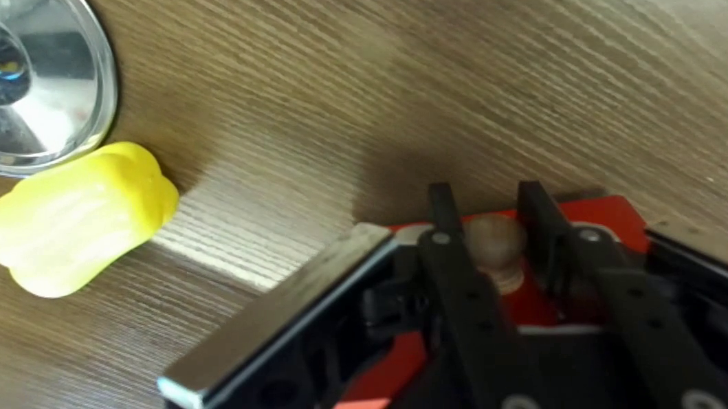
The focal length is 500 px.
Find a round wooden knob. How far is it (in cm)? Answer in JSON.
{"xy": [493, 231], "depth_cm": 16.4}
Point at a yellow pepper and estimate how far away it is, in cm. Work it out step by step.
Position in the image: (78, 214)
Edges: (46, 171), (111, 262)
Span in pixels = sqrt((111 - 46)**2 + (262 - 171)**2) = 112 px
Actual span ~ 4.1 cm
Distance from the camera = focal length * actual span / span in pixels = 500 * 4.1 / 112 = 18.3 cm
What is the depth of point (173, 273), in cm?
23.7
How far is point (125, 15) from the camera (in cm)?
19.0
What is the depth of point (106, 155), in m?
0.188
